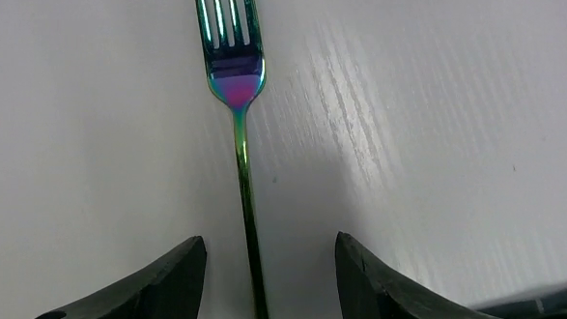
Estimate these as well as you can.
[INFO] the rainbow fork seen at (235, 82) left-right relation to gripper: Left.
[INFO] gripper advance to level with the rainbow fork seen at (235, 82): 4.4 centimeters.
